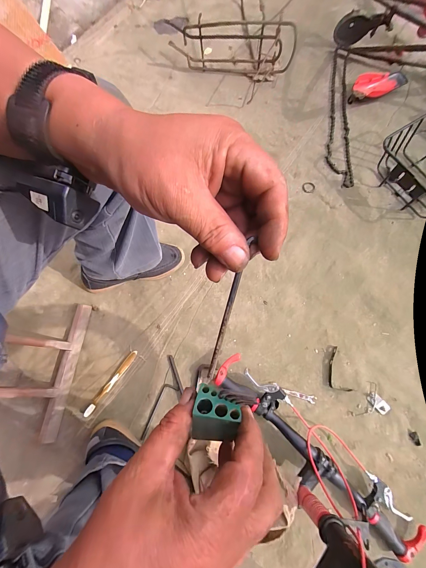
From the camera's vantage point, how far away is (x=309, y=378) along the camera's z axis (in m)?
0.637

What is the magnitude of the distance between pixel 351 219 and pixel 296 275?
23.3 centimetres

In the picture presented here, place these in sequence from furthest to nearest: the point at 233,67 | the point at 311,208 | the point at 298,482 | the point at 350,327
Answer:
the point at 233,67, the point at 311,208, the point at 350,327, the point at 298,482

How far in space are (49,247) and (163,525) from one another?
32.4cm

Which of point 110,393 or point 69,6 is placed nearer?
point 110,393

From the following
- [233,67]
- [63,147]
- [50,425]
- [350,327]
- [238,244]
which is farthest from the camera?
[233,67]

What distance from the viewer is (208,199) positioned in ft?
0.498

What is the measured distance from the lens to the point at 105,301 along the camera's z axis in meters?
0.688

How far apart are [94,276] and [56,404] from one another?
0.313 metres

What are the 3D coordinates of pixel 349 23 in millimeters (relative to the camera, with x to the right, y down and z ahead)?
(397, -755, 738)

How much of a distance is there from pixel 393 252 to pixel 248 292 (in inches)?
16.30

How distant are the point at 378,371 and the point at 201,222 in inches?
27.23

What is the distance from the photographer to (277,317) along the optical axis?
676mm

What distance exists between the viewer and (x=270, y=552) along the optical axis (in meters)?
0.555

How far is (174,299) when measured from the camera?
0.688 m

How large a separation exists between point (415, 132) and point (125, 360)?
995mm

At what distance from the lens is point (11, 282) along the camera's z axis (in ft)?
1.064

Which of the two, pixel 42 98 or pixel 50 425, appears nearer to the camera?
pixel 42 98

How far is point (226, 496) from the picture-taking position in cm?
14.4

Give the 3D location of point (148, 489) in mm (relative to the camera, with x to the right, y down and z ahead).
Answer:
(-39, 126, 156)

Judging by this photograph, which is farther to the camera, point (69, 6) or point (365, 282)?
point (69, 6)

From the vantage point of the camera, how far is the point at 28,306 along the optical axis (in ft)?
2.227

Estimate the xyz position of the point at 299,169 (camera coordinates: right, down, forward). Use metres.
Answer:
(0.263, -0.346, 0.771)
